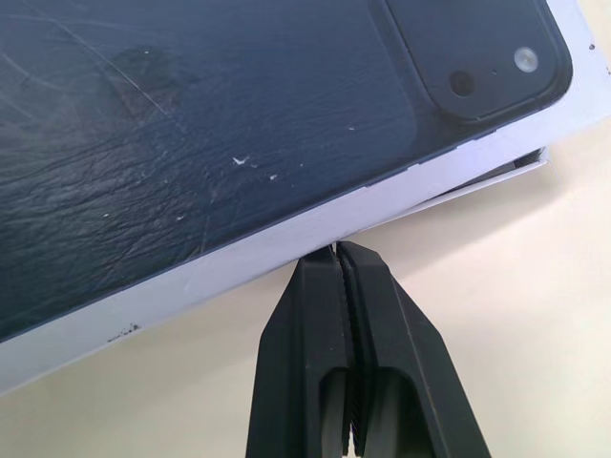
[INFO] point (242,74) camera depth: 9.2 cm
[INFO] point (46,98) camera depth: 8.6 cm
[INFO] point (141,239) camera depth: 8.4 cm
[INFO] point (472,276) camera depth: 13.8 cm
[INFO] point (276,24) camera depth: 9.5 cm
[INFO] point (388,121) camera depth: 9.7 cm
